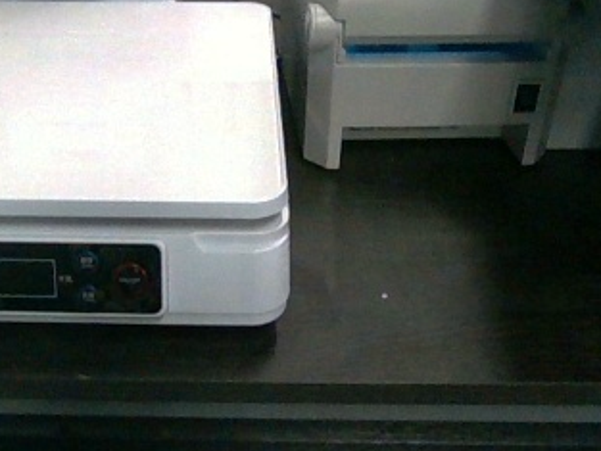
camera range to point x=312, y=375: 15.6 inches
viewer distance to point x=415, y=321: 17.1 inches
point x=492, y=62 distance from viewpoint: 20.6 inches
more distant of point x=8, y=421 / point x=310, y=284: point x=310, y=284
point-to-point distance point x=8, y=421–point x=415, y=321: 8.7 inches
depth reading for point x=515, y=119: 21.8 inches
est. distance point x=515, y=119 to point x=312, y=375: 10.3 inches
